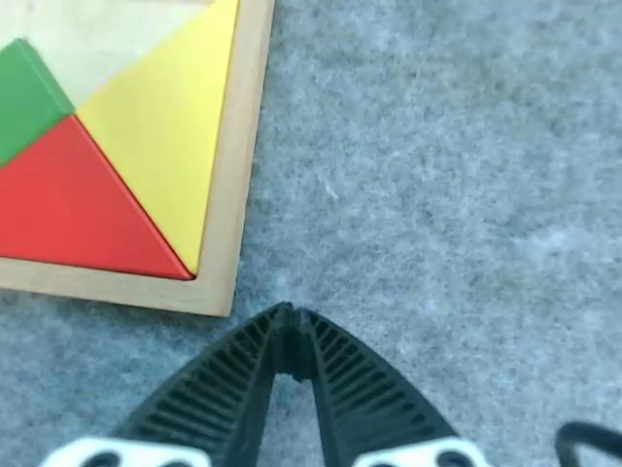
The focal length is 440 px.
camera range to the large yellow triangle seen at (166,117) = 5.5 in.
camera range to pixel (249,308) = 5.4 in.
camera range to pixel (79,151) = 5.5 in.
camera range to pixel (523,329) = 5.1 in.
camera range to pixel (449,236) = 5.3 in.
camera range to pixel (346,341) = 4.2 in.
